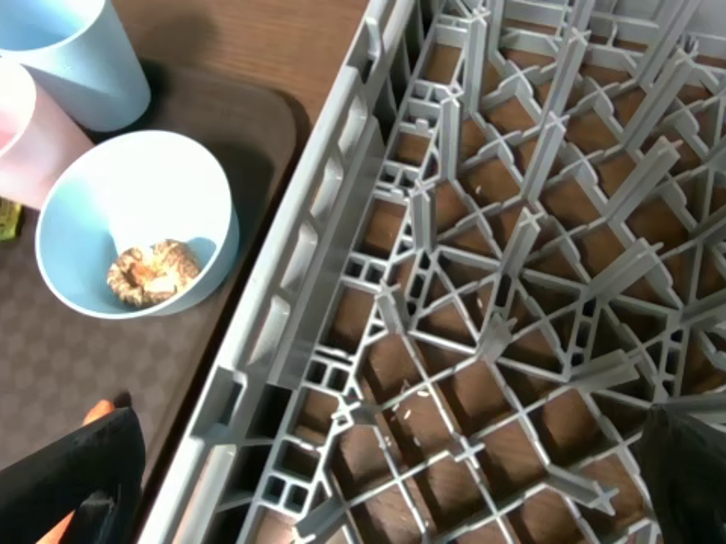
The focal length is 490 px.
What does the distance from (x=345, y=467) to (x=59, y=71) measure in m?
0.289

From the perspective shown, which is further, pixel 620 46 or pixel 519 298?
pixel 620 46

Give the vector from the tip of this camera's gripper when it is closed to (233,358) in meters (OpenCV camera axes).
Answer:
(-0.060, 0.002, 0.117)

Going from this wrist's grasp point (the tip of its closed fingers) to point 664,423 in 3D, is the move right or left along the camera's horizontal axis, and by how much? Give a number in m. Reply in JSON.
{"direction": "right", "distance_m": 0.046}

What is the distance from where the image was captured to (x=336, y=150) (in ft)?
0.837

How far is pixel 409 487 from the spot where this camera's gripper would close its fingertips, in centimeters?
19.6

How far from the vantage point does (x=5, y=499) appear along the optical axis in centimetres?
6.8

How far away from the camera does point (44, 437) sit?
1.026 feet

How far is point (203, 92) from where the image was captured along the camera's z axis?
377 millimetres

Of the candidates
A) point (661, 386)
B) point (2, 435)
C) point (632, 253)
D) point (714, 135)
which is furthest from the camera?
point (2, 435)

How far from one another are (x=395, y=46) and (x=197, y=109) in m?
0.165

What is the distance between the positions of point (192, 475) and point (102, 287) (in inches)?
7.14

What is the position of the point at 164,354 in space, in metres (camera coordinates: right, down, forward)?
(-0.125, 0.052, 0.318)

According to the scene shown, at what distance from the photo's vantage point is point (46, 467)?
0.246 ft

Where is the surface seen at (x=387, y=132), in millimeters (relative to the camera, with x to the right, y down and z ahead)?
(17, -92, 323)

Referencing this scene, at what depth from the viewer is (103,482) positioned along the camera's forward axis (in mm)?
84

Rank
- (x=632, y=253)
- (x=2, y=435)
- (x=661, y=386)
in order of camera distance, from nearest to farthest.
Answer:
1. (x=632, y=253)
2. (x=661, y=386)
3. (x=2, y=435)

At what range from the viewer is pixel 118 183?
0.328 metres

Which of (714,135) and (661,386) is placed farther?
(714,135)

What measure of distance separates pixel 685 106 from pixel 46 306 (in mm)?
438

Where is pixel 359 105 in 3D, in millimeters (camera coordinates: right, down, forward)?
(-2, -92, 271)

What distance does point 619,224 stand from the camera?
0.287 m

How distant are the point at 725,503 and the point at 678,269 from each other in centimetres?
25.5

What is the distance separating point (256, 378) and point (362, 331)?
3.26 inches

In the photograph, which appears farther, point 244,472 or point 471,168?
point 471,168

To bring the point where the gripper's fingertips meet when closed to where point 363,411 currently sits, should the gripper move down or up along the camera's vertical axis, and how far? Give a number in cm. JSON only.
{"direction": "down", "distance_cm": 4.4}

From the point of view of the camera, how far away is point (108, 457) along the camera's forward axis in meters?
0.086
